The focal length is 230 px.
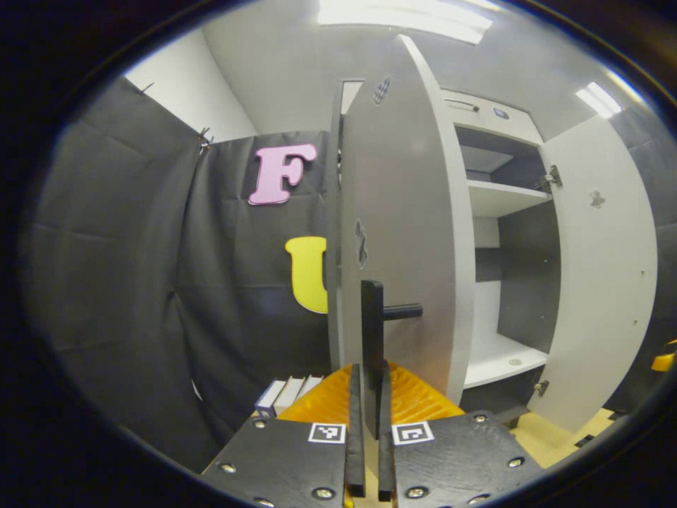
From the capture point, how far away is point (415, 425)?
56 millimetres

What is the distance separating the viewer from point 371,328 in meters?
0.11

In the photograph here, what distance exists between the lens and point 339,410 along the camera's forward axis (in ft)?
0.24

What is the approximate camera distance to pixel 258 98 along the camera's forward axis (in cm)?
24.9
